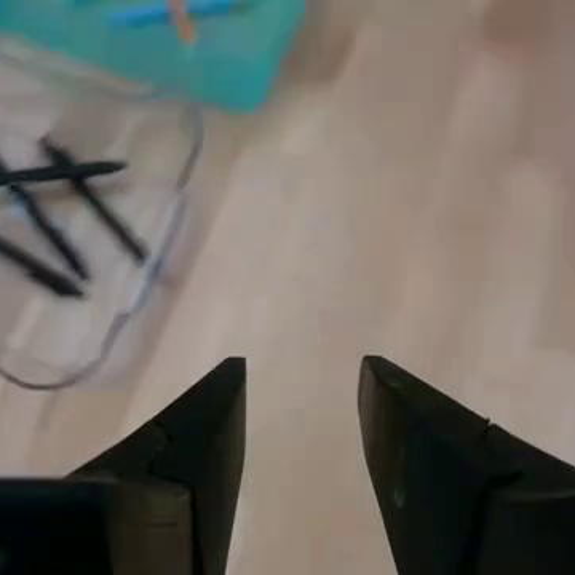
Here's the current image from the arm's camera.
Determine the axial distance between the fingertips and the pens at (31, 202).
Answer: About 253 millimeters along the axis.
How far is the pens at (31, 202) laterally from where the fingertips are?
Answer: Approximately 166 millimeters to the left.
